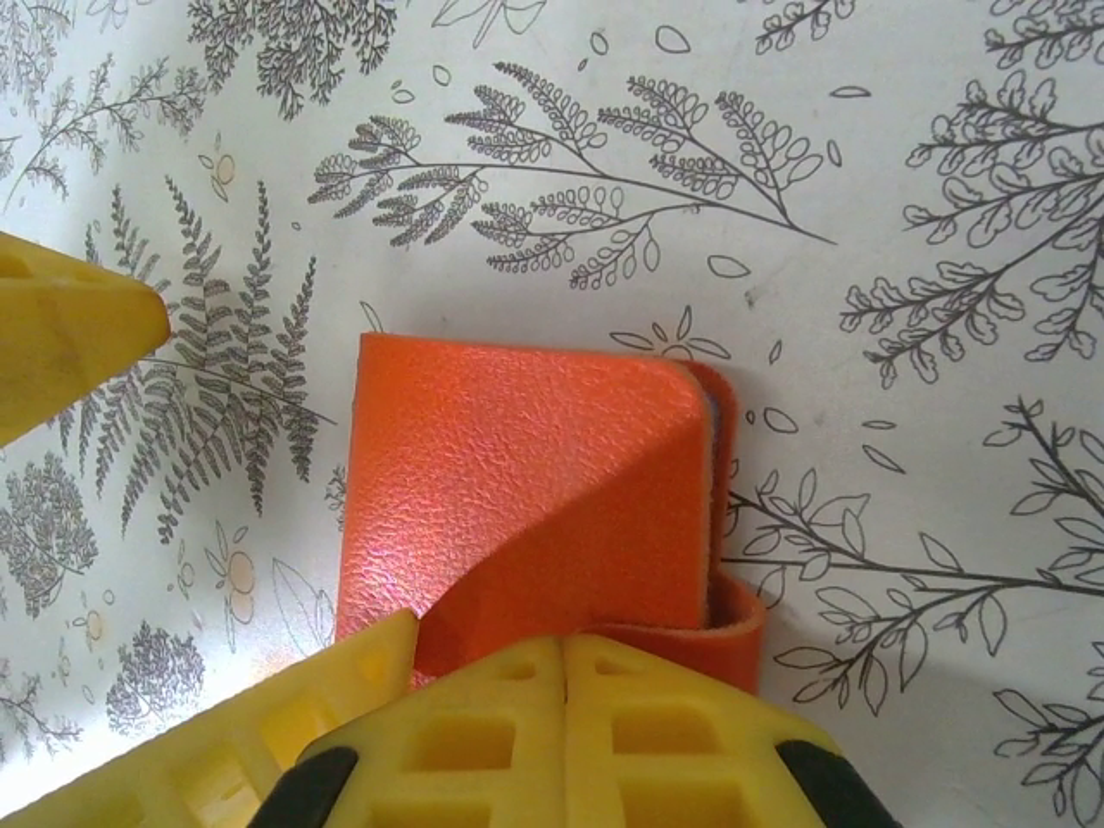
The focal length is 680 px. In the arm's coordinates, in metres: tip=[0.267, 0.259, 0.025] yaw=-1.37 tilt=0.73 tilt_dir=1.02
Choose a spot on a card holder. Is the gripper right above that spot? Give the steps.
Card holder: at (518, 501)
Going straight down, the gripper lands at: (623, 637)
Offset right in the image ≈ -0.010 m
Offset up in the image ≈ 0.022 m
Image right, in the arm's axes = (cos(yaw), sin(yaw)) = (cos(-1.37), sin(-1.37)) = (0.199, -0.980)
Image up, in the arm's axes = (-sin(yaw), cos(yaw)) = (0.980, 0.199)
Move = offset right × image right + offset up × image up = -0.010 × (0.199, -0.980) + 0.022 × (0.980, 0.199) = (0.020, 0.014) m
Target = tip + move = (0.267, 0.259) + (0.020, 0.014) = (0.287, 0.273) m
Length of the move = √(0.020² + 0.014²) = 0.024 m
Lined up (within 0.02 m)? 0.024 ≥ 0.02, so no
